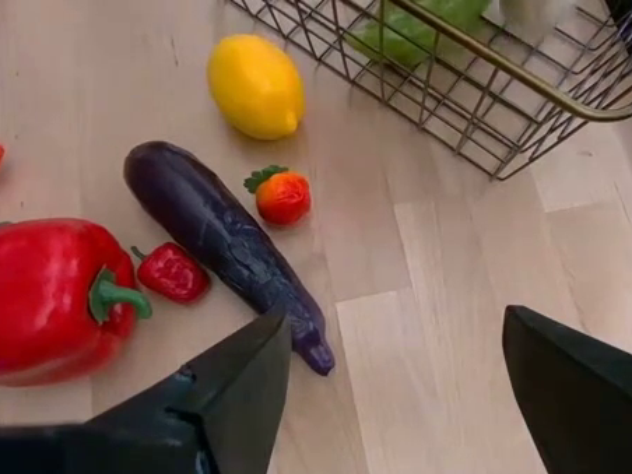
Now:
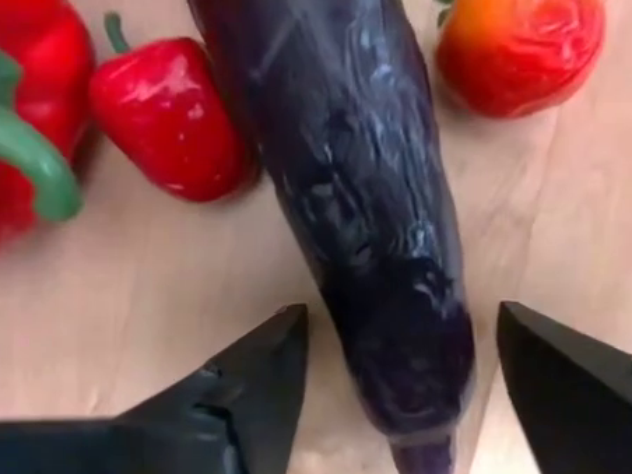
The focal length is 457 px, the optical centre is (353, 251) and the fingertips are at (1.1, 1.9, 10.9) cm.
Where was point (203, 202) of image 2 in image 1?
[191, 301]
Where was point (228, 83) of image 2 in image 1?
[189, 249]
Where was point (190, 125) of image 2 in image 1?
[179, 271]
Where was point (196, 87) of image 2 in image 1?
[178, 257]
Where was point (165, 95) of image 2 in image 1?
[167, 264]
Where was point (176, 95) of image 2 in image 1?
[171, 262]
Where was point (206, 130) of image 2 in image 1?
[186, 271]
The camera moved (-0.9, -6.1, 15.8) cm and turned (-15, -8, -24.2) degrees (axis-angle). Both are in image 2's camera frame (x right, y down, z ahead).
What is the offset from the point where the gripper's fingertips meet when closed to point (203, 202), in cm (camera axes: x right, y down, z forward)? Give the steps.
Same point in image 1: (191, 301)
Lens distortion: small
With the camera's turn undone = (191, 301) rotated by (15, 8, 24.2) degrees = (274, 127)
Parallax in y = 127 - 202 = -75 px
Pixels from centre = 127 - 251 = -124 px
Depth = (focal length * move down - pixels from centre * move ahead) / parallax = (457 * (-6.1) - (-124) * 15.8) / (-75) = (-2787.7 - (-1959.2)) / (-75) = -828.5 / (-75) = 11.0 cm
Right of the camera = (x - centre x) * depth / focal length = (203 - 353) * 11.0 / 457 = -3.6 cm
Down from the camera = (y - centre y) * depth / focal length = (202 - 251) * 11.0 / 457 = -1.2 cm
From the fingertips = (right, down, depth) - fingertips = (-3.6, -1.2, 11.0) - (1.1, 1.9, 10.9) = (-4.7, -3.1, 0.1) cm
Would the fingertips close on that exact spot? no
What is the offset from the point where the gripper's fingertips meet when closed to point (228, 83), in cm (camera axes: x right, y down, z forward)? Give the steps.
Same point in image 1: (189, 249)
Lens distortion: small
With the camera's turn undone = (189, 249) rotated by (15, 8, 24.2) degrees = (290, 76)
Parallax in x = 290 - 228 = 62 px
Pixels from centre = 290 - 353 = -63 px
Depth = (focal length * move right - pixels from centre * move ahead) / parallax = (457 * (-0.9) - (-63) * 15.8) / 62 = (-411.3 - (-995.4)) / 62 = 584.1 / 62 = 9.4 cm
Right of the camera = (x - centre x) * depth / focal length = (228 - 353) * 9.4 / 457 = -2.6 cm
Down from the camera = (y - centre y) * depth / focal length = (83 - 251) * 9.4 / 457 = -3.5 cm
From the fingertips = (right, down, depth) - fingertips = (-2.6, -3.5, 9.4) - (1.1, 1.9, 10.9) = (-3.7, -5.4, -1.5) cm
Would the fingertips close on that exact spot? no
